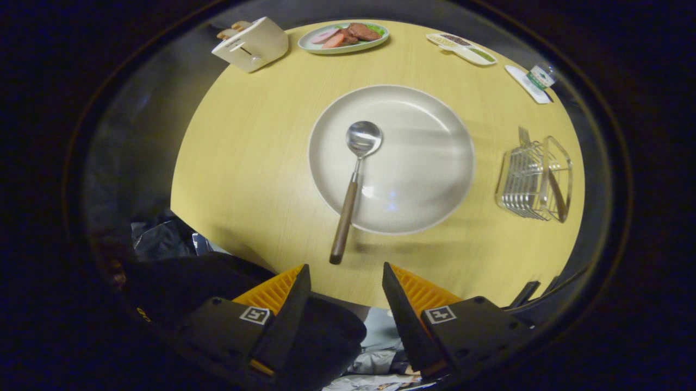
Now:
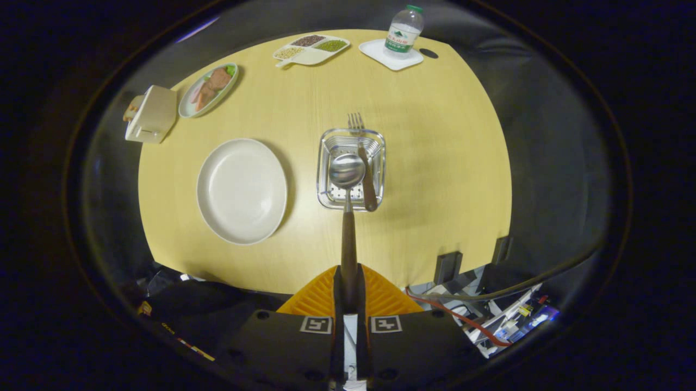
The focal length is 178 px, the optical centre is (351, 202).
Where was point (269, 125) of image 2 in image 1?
[438, 89]
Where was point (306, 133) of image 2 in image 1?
[475, 113]
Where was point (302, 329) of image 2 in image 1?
on the gripper
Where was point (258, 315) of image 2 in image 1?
on the gripper
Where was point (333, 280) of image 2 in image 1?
on the gripper
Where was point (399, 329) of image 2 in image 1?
on the gripper
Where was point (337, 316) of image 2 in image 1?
on the gripper
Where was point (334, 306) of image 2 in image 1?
on the gripper
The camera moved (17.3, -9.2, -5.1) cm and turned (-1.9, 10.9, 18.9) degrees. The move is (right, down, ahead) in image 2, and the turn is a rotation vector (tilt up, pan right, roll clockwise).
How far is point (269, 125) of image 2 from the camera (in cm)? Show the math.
Same point in image 1: (438, 89)
Lens distortion: too large to triangulate
Estimated depth ≈ 27.0 cm
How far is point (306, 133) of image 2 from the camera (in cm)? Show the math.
Same point in image 1: (475, 113)
Lens distortion: too large to triangulate
Estimated depth ≈ 27.4 cm
